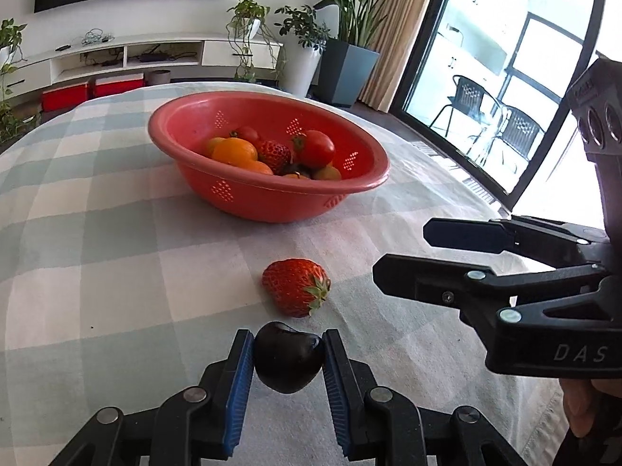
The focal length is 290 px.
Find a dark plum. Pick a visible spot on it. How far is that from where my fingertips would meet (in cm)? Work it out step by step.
Where the fingertips would meet: at (285, 340), depth ≈ 13.1 cm
Dark plum: at (288, 358), depth ≈ 10.6 cm
Forward = object depth − fingertip depth = 10.6 − 13.1 = -2.5 cm
Right of the fingertips ≈ 0.1 cm
Down from the fingertips ≈ 0.1 cm
Distance = √(forward² + right² + down²) = √((-2.5)² + 0.1² + 0.1²) = 2.5 cm
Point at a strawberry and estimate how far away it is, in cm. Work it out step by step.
Location: (296, 287)
Opposite edges: (274, 303), (318, 264)
Apparent span = √((318 − 274)² + (303 − 264)²) = 59 px
Actual span ≈ 3.2 cm
Distance = focal length × actual span ÷ apparent span = 290 × 3.2 ÷ 59 = 15.7 cm
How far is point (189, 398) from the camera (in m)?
0.076
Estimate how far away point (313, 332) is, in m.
0.165
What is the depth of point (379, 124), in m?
2.031
